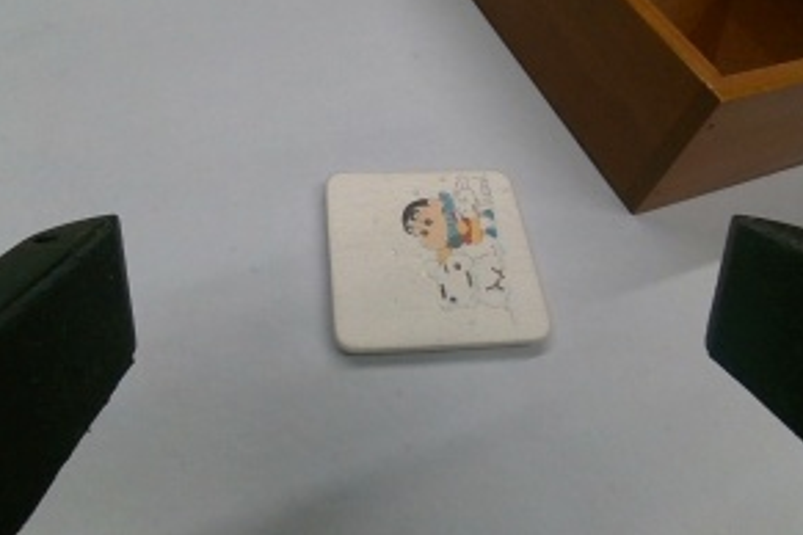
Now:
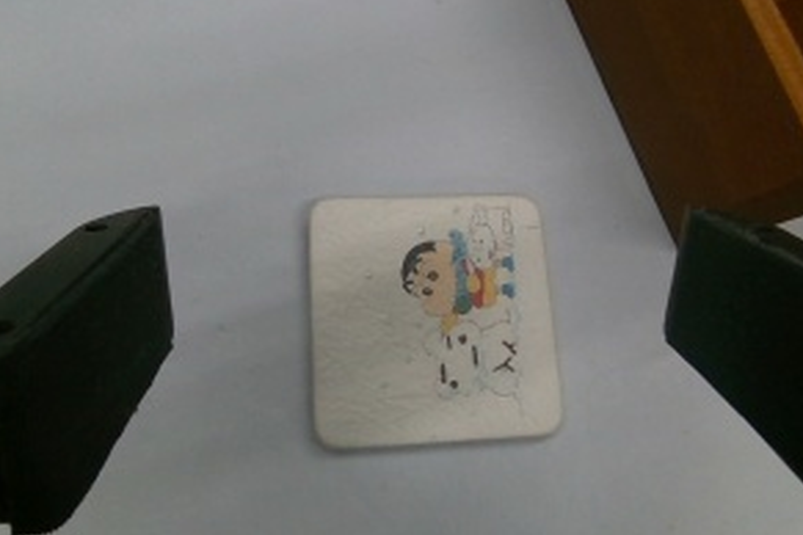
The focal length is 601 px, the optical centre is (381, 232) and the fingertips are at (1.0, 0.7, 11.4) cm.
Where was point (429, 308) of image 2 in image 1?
[426, 244]
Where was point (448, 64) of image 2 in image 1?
[427, 94]
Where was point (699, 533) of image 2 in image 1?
[695, 433]
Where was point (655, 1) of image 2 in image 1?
[571, 24]
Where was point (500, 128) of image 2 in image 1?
[473, 133]
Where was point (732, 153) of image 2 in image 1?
[645, 105]
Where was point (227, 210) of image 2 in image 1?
[257, 186]
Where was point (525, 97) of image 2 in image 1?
[490, 114]
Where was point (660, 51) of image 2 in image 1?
[582, 58]
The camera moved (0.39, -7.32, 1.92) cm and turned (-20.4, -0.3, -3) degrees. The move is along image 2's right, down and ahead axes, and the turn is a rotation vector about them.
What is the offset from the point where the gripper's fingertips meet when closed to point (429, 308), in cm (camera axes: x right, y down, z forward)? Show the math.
Same point in image 1: (426, 244)
Lens distortion: small
Without the rotation = (426, 244) rotated by (20.4, 0.3, 3) degrees = (437, 25)
Parallax in y = 25 - 308 = -283 px
Pixels from centre = 25 - 232 = -207 px
Depth = (focal length · move down - pixels from centre · move ahead) / parallax = (601 · (-7.32) - (-207) · 1.92) / (-283) = (-4399.32 - (-397.44)) / (-283) = -4001.88 / (-283) = 14.1 cm
Right of the camera = (x - centre x) · depth / focal length = (429 - 381) · 14.1 / 601 = 1.1 cm
Down from the camera = (y - centre y) · depth / focal length = (308 - 232) · 14.1 / 601 = 1.8 cm
Offset = (right, down, depth) - fingertips = (1.1, 1.8, 14.1) - (1.0, 0.7, 11.4) = (0.1, 1.1, 2.7) cm
Between the fingers? no
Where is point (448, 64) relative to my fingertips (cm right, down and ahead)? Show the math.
Same point in image 1: (427, 94)
Lens distortion: small
Without the rotation = (427, 94) rotated by (20.4, 0.3, 3) degrees = (453, -160)
Parallax in y = -160 - 64 = -224 px
Pixels from centre = -160 - 232 = -392 px
Depth = (focal length · move down - pixels from centre · move ahead) / parallax = (601 · (-7.32) - (-392) · 1.92) / (-224) = (-4399.32 - (-752.64)) / (-224) = -3646.68 / (-224) = 16.3 cm
Right of the camera = (x - centre x) · depth / focal length = (448 - 381) · 16.3 / 601 = 1.8 cm
Down from the camera = (y - centre y) · depth / focal length = (64 - 232) · 16.3 / 601 = -4.6 cm
Offset = (right, down, depth) - fingertips = (1.8, -4.6, 16.3) - (1.0, 0.7, 11.4) = (0.8, -5.3, 4.9) cm
Between the fingers? no
